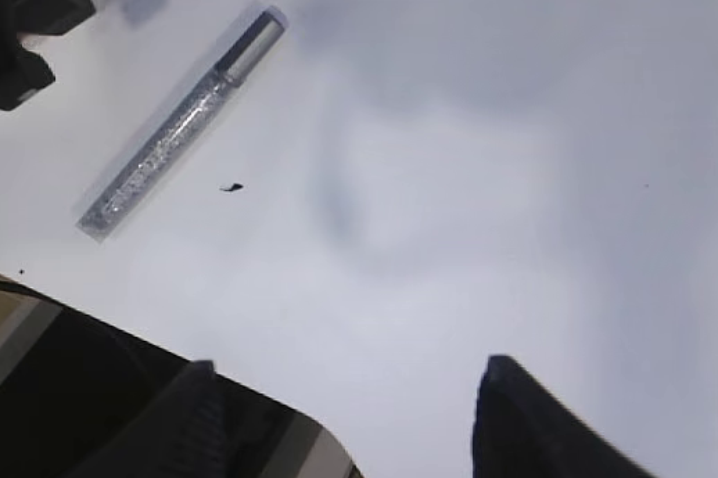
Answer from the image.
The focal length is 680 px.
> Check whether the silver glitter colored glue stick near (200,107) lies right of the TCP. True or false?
false
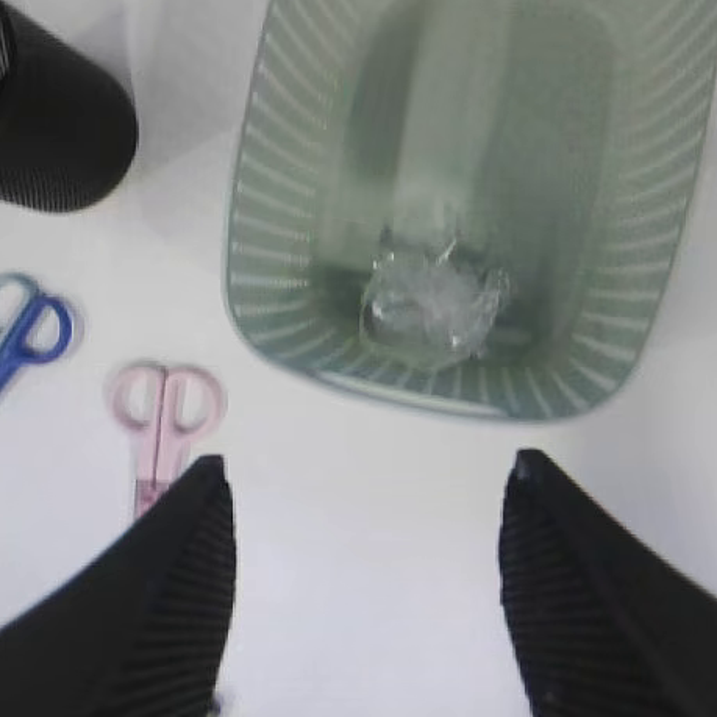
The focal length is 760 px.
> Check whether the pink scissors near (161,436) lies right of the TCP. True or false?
false
